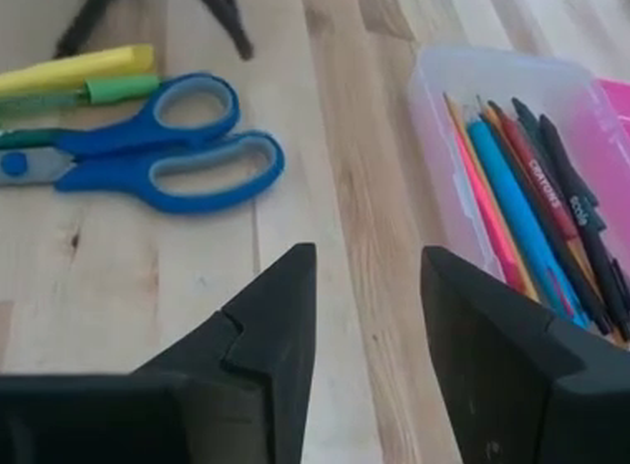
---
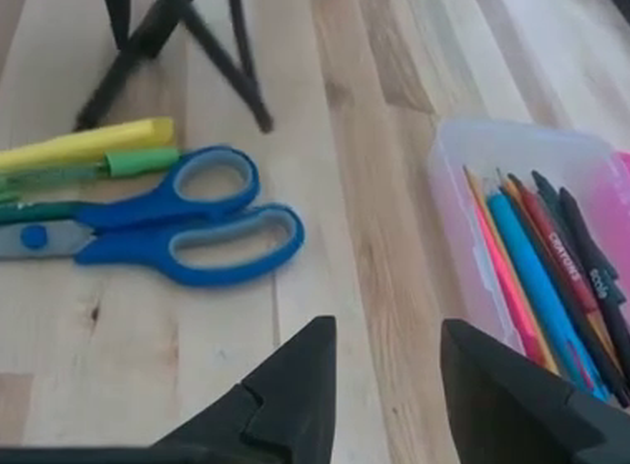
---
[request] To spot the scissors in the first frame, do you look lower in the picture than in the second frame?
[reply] no
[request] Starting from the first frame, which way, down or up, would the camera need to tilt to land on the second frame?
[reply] up
